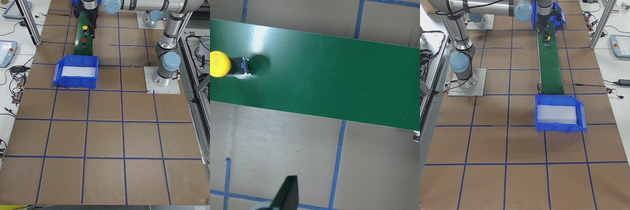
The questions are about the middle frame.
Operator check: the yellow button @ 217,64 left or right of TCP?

I'm going with left.

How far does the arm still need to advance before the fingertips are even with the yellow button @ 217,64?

Approx. 160 millimeters.

